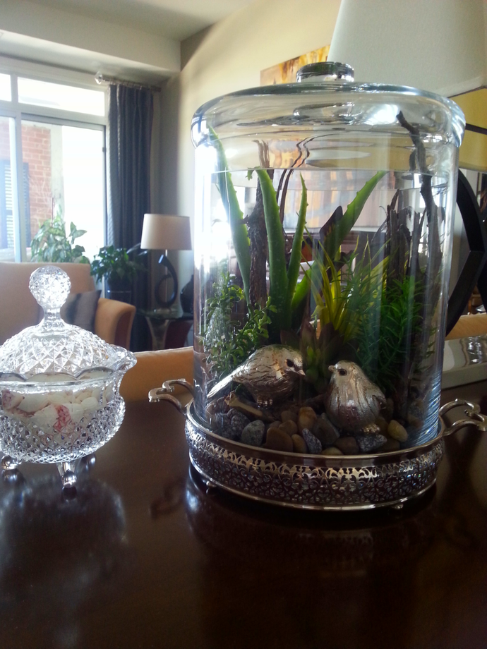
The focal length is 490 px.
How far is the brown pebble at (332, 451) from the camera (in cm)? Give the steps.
Edges: (320, 452), (342, 452)
Physical size ≈ 1.9 cm
Size in the image = 342 - 320 = 22 px
Distance from the camera = focal length * physical size / size in the image = 490 * 1.9 / 22 = 42.3 cm
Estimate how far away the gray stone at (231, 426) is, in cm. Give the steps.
Edges: (215, 415), (243, 429)
Physical size ≈ 3.1 cm
Size in the image = sqrt((243 - 215)^2 + (429 - 415)^2) = 31 px
Distance from the camera = focal length * physical size / size in the image = 490 * 3.1 / 31 = 49.0 cm
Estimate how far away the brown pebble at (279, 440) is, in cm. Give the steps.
Edges: (264, 444), (293, 444)
Physical size ≈ 2.5 cm
Size in the image = 293 - 264 = 29 px
Distance from the camera = focal length * physical size / size in the image = 490 * 2.5 / 29 = 42.2 cm
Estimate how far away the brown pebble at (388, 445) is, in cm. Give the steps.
Edges: (377, 449), (400, 448)
Physical size ≈ 2.1 cm
Size in the image = sqrt((400 - 377)^2 + (449 - 448)^2) = 23 px
Distance from the camera = focal length * physical size / size in the image = 490 * 2.1 / 23 = 44.7 cm
